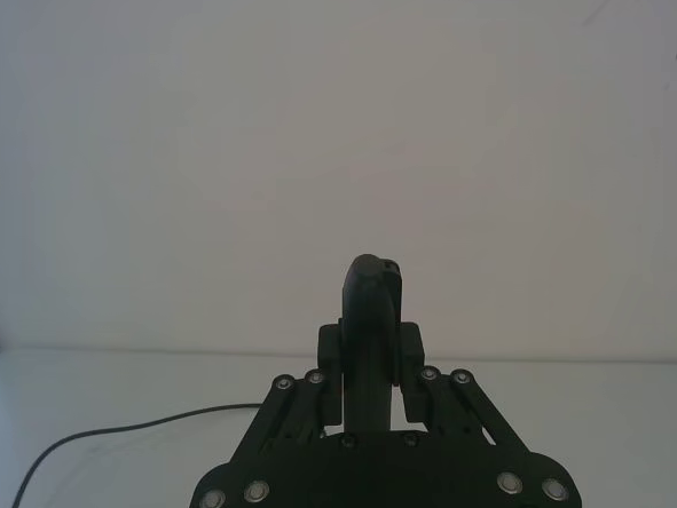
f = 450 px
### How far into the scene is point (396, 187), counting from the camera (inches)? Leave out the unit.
18.4

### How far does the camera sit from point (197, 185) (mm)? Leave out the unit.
511

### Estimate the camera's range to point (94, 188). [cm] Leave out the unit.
53.7

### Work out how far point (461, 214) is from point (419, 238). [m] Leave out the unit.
0.051

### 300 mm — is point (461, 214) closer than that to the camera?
no

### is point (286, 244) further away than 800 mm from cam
no

